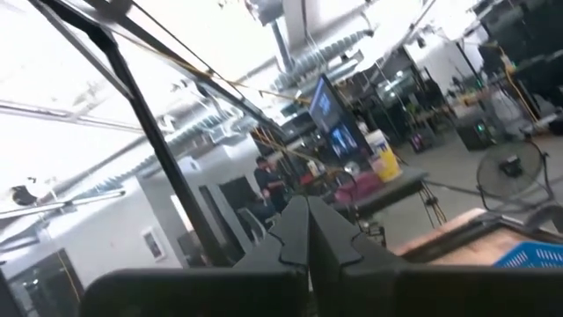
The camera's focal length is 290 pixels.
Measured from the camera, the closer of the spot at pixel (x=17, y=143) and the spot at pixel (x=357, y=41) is the spot at pixel (x=17, y=143).
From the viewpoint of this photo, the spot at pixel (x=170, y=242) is 17.5 ft away.
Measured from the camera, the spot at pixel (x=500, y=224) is 2.4 ft away.
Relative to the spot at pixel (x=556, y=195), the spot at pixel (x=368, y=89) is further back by 10.4 ft.
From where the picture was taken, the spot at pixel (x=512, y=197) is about 8.8 ft away.
